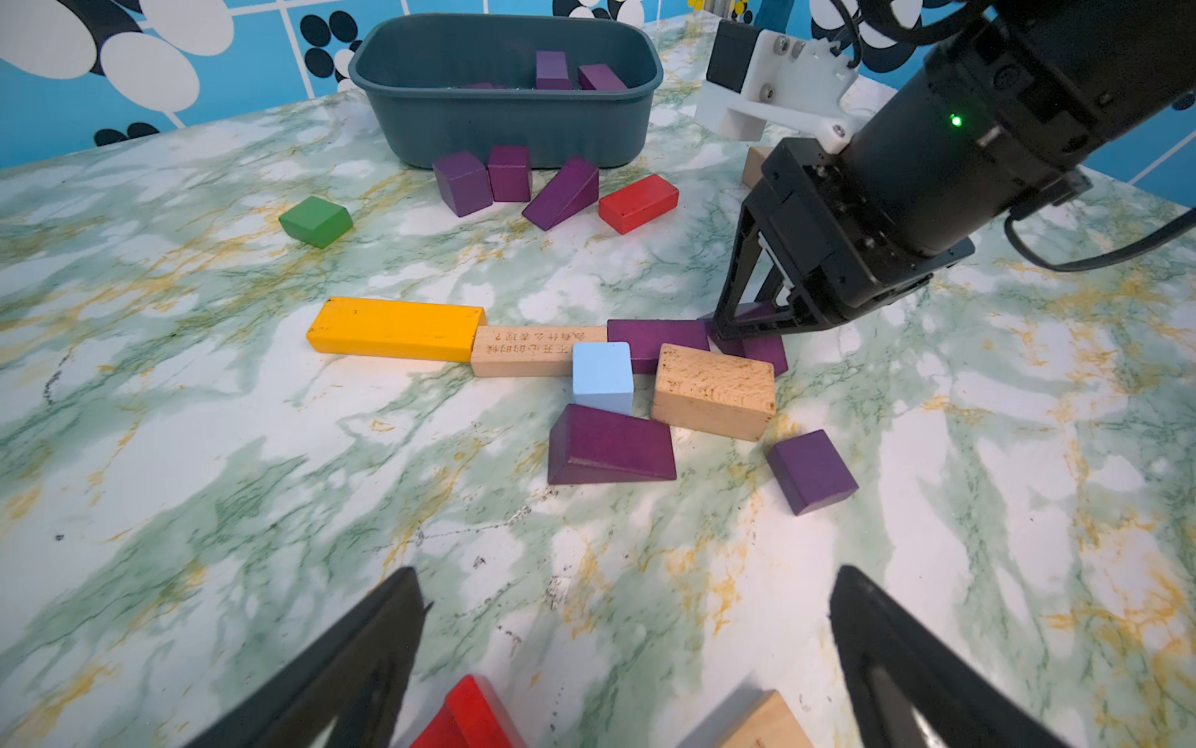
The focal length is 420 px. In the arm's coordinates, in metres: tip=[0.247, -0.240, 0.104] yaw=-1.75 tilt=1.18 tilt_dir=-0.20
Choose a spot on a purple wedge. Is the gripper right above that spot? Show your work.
Purple wedge: at (608, 447)
Where the gripper would land: (604, 652)
Error right in the image: about 0.000 m
Error up in the image: about 0.073 m
Image right, in the arm's axes = (cos(yaw), sin(yaw)) = (cos(-1.75), sin(-1.75)) = (-0.178, -0.984)
Image up, in the arm's axes = (-sin(yaw), cos(yaw)) = (0.984, -0.178)
Move = error right * image right + error up * image up = 0.000 * (-0.178, -0.984) + 0.073 * (0.984, -0.178) = (0.072, -0.013) m
Goal = tip + move = (0.247, -0.240) + (0.072, -0.013) = (0.319, -0.253) m
Distance to move = sqrt(0.072^2 + (-0.013)^2) = 0.073 m
Lined up (within 0.02 m)? 0.073 >= 0.02, so no
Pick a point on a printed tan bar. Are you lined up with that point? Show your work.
Printed tan bar: at (532, 349)
Where the gripper would land: (604, 652)
Error right in the image: about -0.044 m
Error up in the image: about 0.129 m
Image right, in the arm's axes = (cos(yaw), sin(yaw)) = (cos(-1.75), sin(-1.75)) = (-0.178, -0.984)
Image up, in the arm's axes = (-sin(yaw), cos(yaw)) = (0.984, -0.178)
Move = error right * image right + error up * image up = -0.044 * (-0.178, -0.984) + 0.129 * (0.984, -0.178) = (0.135, 0.020) m
Goal = tip + move = (0.247, -0.240) + (0.135, 0.020) = (0.382, -0.220) m
Distance to move = sqrt(0.135^2 + 0.020^2) = 0.136 m
Lined up (within 0.02 m)? 0.136 >= 0.02, so no
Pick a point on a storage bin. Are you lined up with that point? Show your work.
Storage bin: at (511, 123)
Where the gripper would land: (604, 652)
Error right in the image: about -0.082 m
Error up in the image: about 0.312 m
Image right, in the arm's axes = (cos(yaw), sin(yaw)) = (cos(-1.75), sin(-1.75)) = (-0.178, -0.984)
Image up, in the arm's axes = (-sin(yaw), cos(yaw)) = (0.984, -0.178)
Move = error right * image right + error up * image up = -0.082 * (-0.178, -0.984) + 0.312 * (0.984, -0.178) = (0.322, 0.025) m
Goal = tip + move = (0.247, -0.240) + (0.322, 0.025) = (0.569, -0.215) m
Distance to move = sqrt(0.322^2 + 0.025^2) = 0.323 m
Lined up (within 0.02 m)? 0.323 >= 0.02, so no
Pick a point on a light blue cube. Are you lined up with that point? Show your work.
Light blue cube: at (602, 379)
Where the gripper would land: (604, 652)
Error right in the image: about -0.004 m
Error up in the image: about 0.101 m
Image right, in the arm's axes = (cos(yaw), sin(yaw)) = (cos(-1.75), sin(-1.75)) = (-0.178, -0.984)
Image up, in the arm's axes = (-sin(yaw), cos(yaw)) = (0.984, -0.178)
Move = error right * image right + error up * image up = -0.004 * (-0.178, -0.984) + 0.101 * (0.984, -0.178) = (0.100, -0.014) m
Goal = tip + move = (0.247, -0.240) + (0.100, -0.014) = (0.347, -0.254) m
Distance to move = sqrt(0.100^2 + (-0.014)^2) = 0.101 m
Lined up (within 0.02 m)? 0.101 >= 0.02, so no
